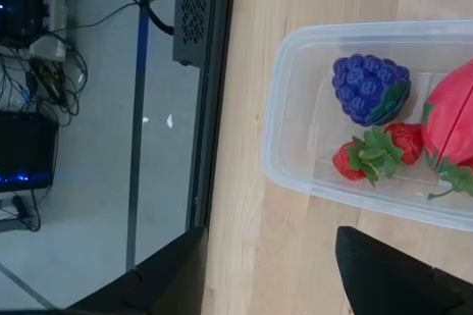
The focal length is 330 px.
how far away is the big red-pink fruit from the camera in this shot
Round it.
That's 20 cm.
What width must the gripper clear to close on the blue-purple berry? Round it.
Best guess: 5 cm.
What is the direct line distance between the big red-pink fruit located at x=466, y=109 and the blue-purple berry located at x=371, y=88? Round it.
Around 6 cm.
